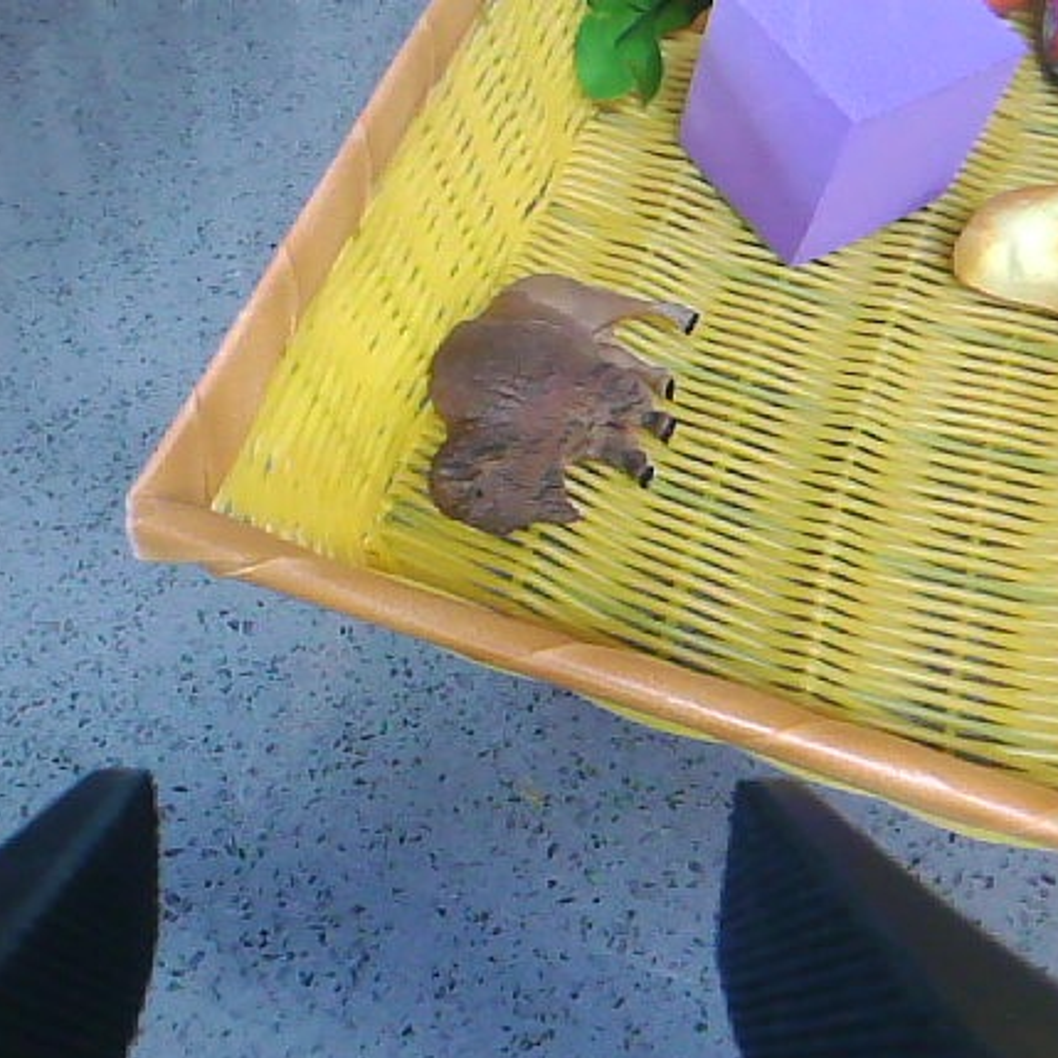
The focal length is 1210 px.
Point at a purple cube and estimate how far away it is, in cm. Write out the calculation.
Position in the image: (834, 112)
Edge pixels: (684, 131), (980, 131)
Apparent span = 980 - 684 = 296 px
True span: about 8.3 cm
Depth = focal length * true span / apparent span = 1210 * 8.3 / 296 = 33.9 cm
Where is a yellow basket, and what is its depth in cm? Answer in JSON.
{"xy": [879, 580], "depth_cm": 30.1}
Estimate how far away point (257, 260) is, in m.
0.362
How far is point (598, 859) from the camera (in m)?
0.276
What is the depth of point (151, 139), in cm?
38.4
